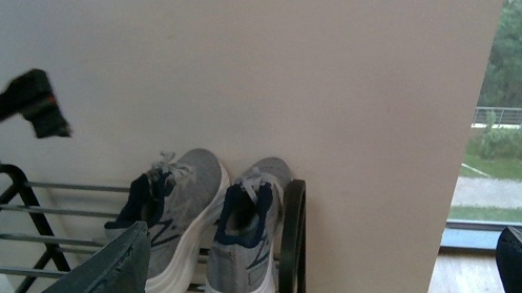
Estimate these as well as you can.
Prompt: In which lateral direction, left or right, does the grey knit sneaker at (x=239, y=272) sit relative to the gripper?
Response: Left, I think.

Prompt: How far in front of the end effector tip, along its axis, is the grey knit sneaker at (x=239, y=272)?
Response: Approximately 27 cm.

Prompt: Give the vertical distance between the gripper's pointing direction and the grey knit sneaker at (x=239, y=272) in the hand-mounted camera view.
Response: The grey knit sneaker at (x=239, y=272) is 31 cm down.

